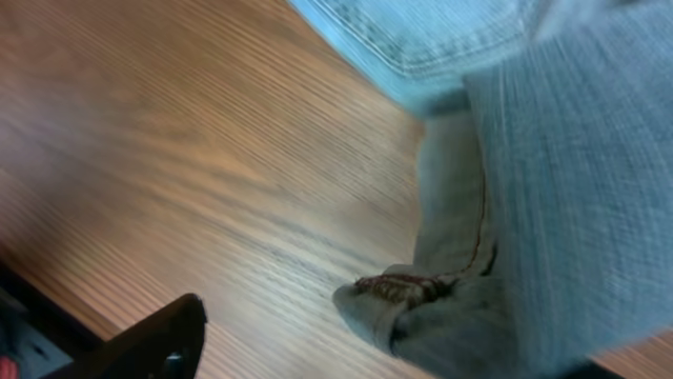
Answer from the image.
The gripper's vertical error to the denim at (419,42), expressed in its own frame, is 66 millimeters up.
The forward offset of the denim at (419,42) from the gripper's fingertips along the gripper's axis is 128 millimeters.
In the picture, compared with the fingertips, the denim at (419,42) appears higher.
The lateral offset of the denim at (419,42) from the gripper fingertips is 45 millimeters right.
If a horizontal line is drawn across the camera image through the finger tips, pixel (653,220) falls above it.
